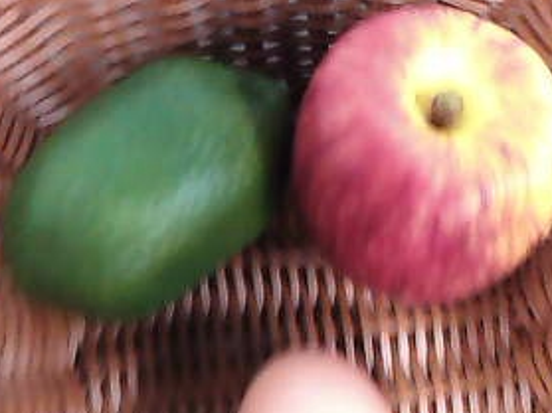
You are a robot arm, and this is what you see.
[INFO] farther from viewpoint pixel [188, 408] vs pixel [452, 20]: pixel [188, 408]
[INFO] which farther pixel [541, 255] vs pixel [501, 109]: pixel [541, 255]
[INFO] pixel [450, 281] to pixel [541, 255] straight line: 2 inches
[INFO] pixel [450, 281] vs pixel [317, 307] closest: pixel [450, 281]
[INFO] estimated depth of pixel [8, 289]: 9 inches
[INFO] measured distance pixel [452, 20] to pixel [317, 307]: 4 inches
